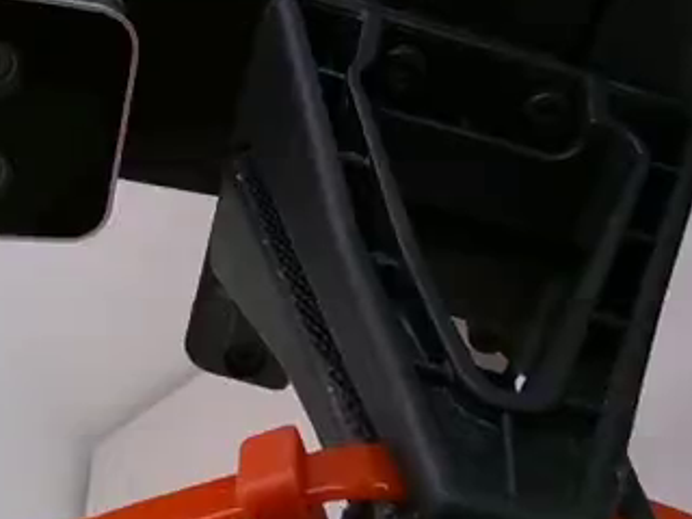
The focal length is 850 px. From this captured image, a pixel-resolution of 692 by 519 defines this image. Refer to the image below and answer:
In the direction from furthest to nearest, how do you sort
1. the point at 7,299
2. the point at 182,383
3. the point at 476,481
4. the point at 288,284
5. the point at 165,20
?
the point at 182,383
the point at 7,299
the point at 165,20
the point at 288,284
the point at 476,481

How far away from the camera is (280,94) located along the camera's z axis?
11.2cm

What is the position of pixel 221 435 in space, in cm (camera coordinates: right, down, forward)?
(-12.2, 17.3, 83.1)

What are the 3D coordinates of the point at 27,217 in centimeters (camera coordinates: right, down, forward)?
(-5.4, -0.7, 14.2)

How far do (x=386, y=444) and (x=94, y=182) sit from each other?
88 millimetres

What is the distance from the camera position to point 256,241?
4.51 inches

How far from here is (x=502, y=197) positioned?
0.121 metres

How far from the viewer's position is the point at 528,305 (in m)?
0.128

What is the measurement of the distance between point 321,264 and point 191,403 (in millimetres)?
861

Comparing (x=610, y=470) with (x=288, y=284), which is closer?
(x=610, y=470)

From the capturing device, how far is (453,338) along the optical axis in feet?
0.259

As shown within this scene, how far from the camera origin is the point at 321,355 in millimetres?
88

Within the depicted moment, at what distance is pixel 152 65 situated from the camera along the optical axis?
155 millimetres

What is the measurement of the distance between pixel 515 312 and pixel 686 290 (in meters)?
0.529

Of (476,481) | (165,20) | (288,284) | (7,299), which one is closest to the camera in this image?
(476,481)

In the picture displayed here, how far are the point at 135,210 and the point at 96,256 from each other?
0.067 meters

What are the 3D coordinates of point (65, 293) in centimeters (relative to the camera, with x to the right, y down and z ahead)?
(-30.5, 3.6, 91.5)

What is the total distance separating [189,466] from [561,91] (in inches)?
29.71

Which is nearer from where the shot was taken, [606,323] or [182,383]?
[606,323]

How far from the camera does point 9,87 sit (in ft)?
0.427

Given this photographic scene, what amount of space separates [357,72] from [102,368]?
35.66 inches

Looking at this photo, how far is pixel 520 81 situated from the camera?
0.122 meters

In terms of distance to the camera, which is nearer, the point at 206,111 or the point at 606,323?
the point at 606,323
